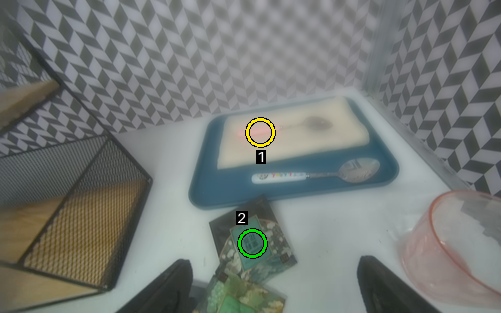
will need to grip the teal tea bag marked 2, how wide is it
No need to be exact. 8 centimetres
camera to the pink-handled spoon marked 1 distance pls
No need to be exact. 35 centimetres
